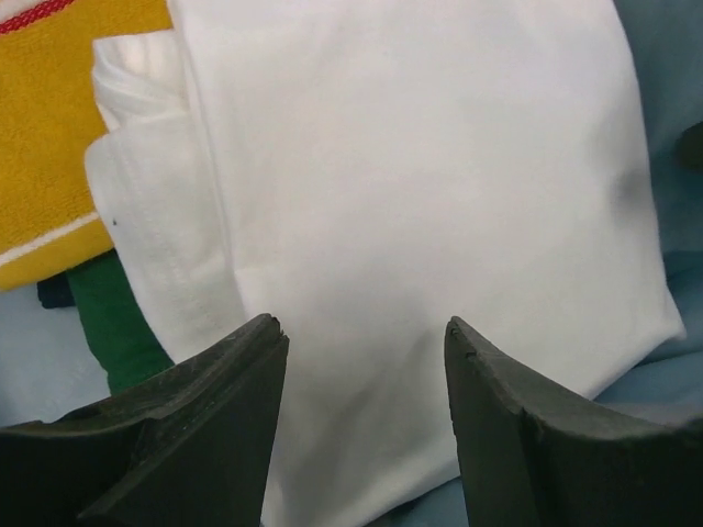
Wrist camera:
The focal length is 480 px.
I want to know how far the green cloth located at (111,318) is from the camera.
18.8 cm.

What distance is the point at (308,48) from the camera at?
17.5 cm.

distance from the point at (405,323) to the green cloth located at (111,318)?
11.4 cm.

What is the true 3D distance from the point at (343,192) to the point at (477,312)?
6.7 cm.

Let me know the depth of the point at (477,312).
17.6 cm.

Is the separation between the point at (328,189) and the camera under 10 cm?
No.

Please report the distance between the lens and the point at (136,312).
18.6 cm.

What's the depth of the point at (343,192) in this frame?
17.3 cm.

